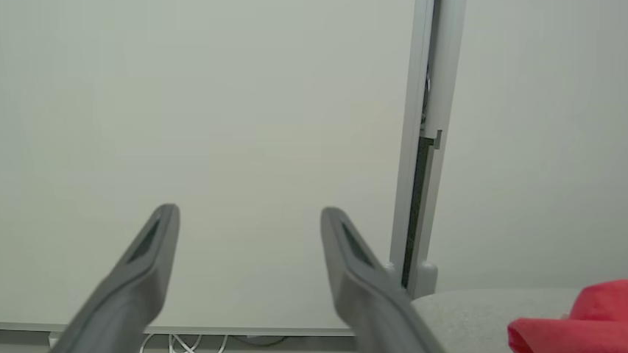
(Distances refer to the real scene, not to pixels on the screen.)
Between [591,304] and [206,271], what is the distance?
0.617 meters

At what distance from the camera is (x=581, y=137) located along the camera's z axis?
0.709m

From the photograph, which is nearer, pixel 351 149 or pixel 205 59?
pixel 205 59

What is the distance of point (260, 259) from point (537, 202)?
53.7cm

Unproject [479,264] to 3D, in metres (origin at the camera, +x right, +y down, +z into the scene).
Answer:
(0.328, 0.178, 0.770)

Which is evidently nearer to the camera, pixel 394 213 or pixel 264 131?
pixel 264 131

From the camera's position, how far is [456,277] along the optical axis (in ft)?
2.546

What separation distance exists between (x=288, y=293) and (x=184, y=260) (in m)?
0.228

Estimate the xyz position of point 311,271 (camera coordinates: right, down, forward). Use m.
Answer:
(-0.008, 0.196, 0.737)

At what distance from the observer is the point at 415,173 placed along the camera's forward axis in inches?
28.23

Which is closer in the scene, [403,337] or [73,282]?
[403,337]

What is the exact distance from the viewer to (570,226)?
76.2 cm

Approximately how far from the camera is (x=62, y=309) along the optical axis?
0.705 metres

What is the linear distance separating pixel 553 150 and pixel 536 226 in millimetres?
150

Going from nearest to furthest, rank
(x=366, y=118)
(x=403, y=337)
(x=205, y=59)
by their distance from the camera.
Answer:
(x=403, y=337), (x=205, y=59), (x=366, y=118)

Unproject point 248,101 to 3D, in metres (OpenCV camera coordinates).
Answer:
(-0.116, -0.131, 0.628)

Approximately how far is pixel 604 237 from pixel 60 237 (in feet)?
3.571

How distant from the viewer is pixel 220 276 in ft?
2.361

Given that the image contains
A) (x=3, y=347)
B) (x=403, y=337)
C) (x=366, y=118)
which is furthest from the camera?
(x=3, y=347)

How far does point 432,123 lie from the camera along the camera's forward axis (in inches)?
26.71

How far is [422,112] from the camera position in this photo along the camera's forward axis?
0.684 meters

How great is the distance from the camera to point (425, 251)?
0.751 meters

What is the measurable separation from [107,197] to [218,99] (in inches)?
11.58
